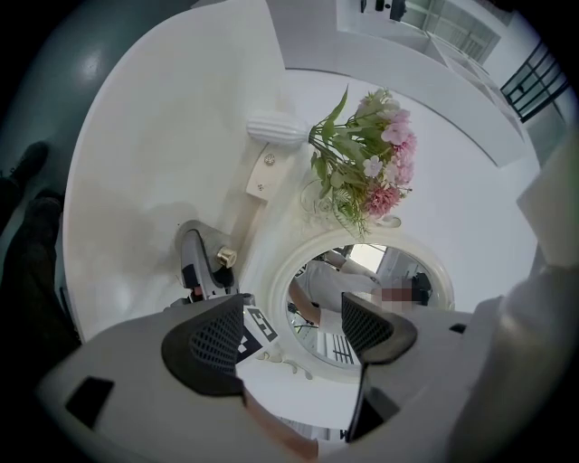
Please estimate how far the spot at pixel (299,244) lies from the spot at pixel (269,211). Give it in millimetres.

143 millimeters

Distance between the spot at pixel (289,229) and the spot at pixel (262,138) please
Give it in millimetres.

240 millimeters

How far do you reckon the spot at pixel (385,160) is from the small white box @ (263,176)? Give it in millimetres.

239 millimeters

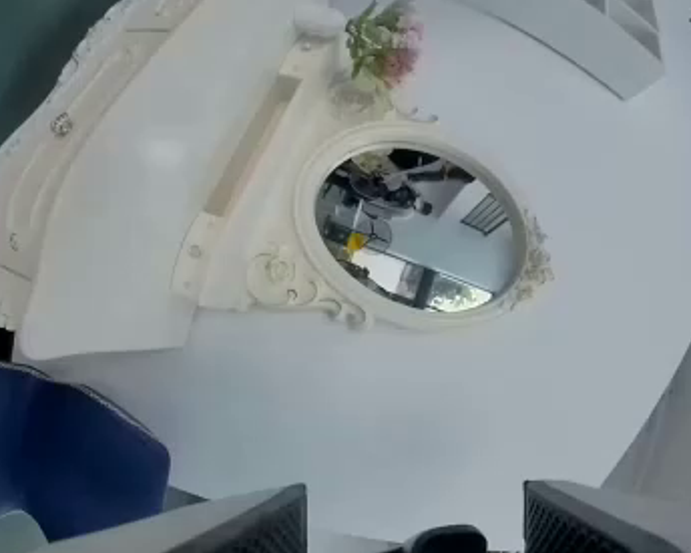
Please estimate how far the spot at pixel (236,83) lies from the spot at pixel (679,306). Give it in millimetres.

1593 millimeters

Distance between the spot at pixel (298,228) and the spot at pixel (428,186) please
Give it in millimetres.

363 millimeters

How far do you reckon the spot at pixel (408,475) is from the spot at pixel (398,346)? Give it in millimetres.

346 millimeters

